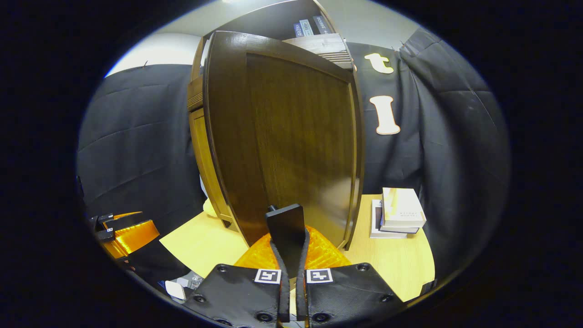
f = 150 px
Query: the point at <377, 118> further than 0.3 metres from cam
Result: yes
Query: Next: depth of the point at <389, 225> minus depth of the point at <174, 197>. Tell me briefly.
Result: Something like -0.553 metres.
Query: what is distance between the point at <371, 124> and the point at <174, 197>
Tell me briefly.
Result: About 1.514 metres.
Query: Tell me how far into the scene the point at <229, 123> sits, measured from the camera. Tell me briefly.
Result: About 0.088 metres.
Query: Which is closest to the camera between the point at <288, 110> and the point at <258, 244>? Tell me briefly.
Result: The point at <258, 244>, by the look of it.
